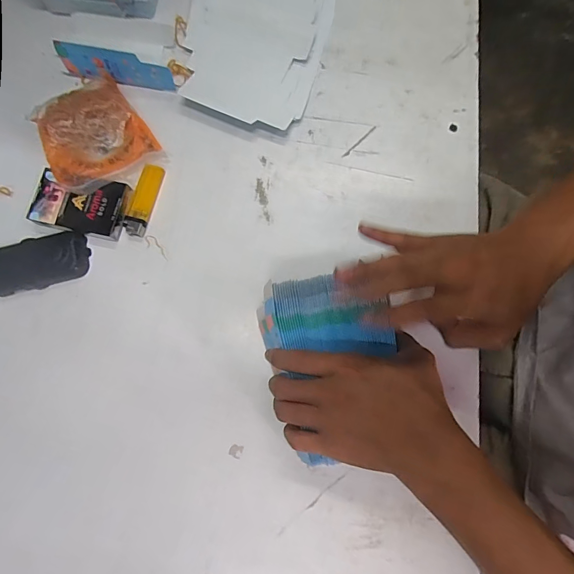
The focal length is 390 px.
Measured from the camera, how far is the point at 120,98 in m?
0.45

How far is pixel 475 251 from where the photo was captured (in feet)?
0.98

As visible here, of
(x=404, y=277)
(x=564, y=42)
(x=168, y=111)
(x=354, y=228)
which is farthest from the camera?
(x=564, y=42)

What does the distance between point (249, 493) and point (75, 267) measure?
0.29 m

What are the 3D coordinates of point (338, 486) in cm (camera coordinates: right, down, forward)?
(4.9, 18.8, 37.0)

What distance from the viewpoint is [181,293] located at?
42.0 cm

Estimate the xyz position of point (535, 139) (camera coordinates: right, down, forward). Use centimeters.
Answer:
(71.0, -42.1, 111.8)

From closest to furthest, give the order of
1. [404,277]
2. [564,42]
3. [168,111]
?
[404,277] < [168,111] < [564,42]

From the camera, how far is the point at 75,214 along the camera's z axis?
1.377 ft

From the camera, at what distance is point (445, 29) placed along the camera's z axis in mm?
458

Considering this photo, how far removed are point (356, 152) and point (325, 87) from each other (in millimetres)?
88

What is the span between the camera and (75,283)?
41.8 cm

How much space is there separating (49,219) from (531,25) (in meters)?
1.42

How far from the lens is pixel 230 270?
0.42 m

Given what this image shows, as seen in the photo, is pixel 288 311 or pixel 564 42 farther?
pixel 564 42

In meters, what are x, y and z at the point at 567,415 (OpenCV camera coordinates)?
(0.259, 0.119, 0.362)

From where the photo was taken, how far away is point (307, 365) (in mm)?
322

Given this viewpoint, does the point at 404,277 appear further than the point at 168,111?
No

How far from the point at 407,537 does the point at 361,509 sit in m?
0.05

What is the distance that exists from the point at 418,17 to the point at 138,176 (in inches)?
14.88

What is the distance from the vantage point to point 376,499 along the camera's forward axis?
1.199ft

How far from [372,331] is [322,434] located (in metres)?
0.10

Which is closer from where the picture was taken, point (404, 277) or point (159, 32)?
point (404, 277)
